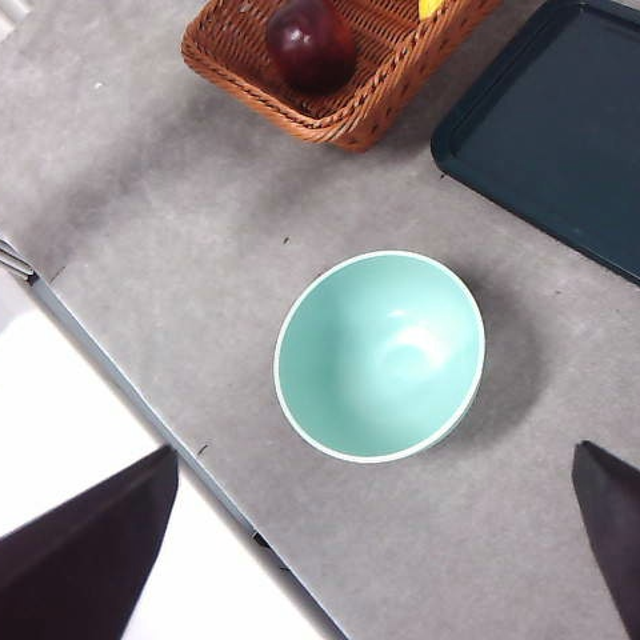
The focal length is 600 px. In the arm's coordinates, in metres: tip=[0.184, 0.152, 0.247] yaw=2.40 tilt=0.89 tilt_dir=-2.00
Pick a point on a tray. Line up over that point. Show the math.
Tray: pixel (632, 159)
Where the gripper would land: (528, 556)
Offset right in the picture ~ 0.088 m
Offset up in the picture ~ 0.226 m
Picture right, in the arm's axes = (cos(yaw), sin(yaw)) = (cos(2.40), sin(2.40)) = (-0.737, 0.675)
Picture up, in the arm's axes = (-sin(yaw), cos(yaw)) = (-0.675, -0.737)
Move = offset right * picture right + offset up * picture up = 0.088 * (-0.737, 0.675) + 0.226 * (-0.675, -0.737) = (-0.217, -0.107) m
New position = tip + move = (0.184, 0.152) + (-0.217, -0.107) = (-0.033, 0.045) m
Length of the move = sqrt((-0.217)**2 + (-0.107)**2) = 0.242 m
Already lined up (within 0.02 m)? 0.242 >= 0.02, so no
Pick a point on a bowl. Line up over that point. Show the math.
Bowl: pixel (382, 355)
Where the gripper would land: (528, 556)
Offset right in the picture ~ -0.076 m
Offset up in the picture ~ 0.118 m
Picture right, in the arm's axes = (cos(yaw), sin(yaw)) = (cos(2.40), sin(2.40)) = (-0.737, 0.675)
Picture up, in the arm's axes = (-sin(yaw), cos(yaw)) = (-0.675, -0.737)
Move = offset right * picture right + offset up * picture up = -0.076 * (-0.737, 0.675) + 0.118 * (-0.675, -0.737) = (-0.024, -0.138) m
New position = tip + move = (0.184, 0.152) + (-0.024, -0.138) = (0.160, 0.014) m
Length of the move = sqrt((-0.024)**2 + (-0.138)**2) = 0.140 m
Already lined up (within 0.02 m)? 0.140 >= 0.02, so no
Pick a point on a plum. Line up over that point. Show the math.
Plum: pixel (311, 42)
Where the gripper would land: (528, 556)
Offset right in the picture ~ -0.110 m
Offset up in the picture ~ 0.343 m
Picture right, in the arm's axes = (cos(yaw), sin(yaw)) = (cos(2.40), sin(2.40)) = (-0.737, 0.675)
Picture up, in the arm's axes = (-sin(yaw), cos(yaw)) = (-0.675, -0.737)
Move = offset right * picture right + offset up * picture up = -0.110 * (-0.737, 0.675) + 0.343 * (-0.675, -0.737) = (-0.150, -0.327) m
New position = tip + move = (0.184, 0.152) + (-0.150, -0.327) = (0.034, -0.175) m
Length of the move = sqrt((-0.150)**2 + (-0.327)**2) = 0.360 m
Already lined up (within 0.02 m)? 0.360 >= 0.02, so no
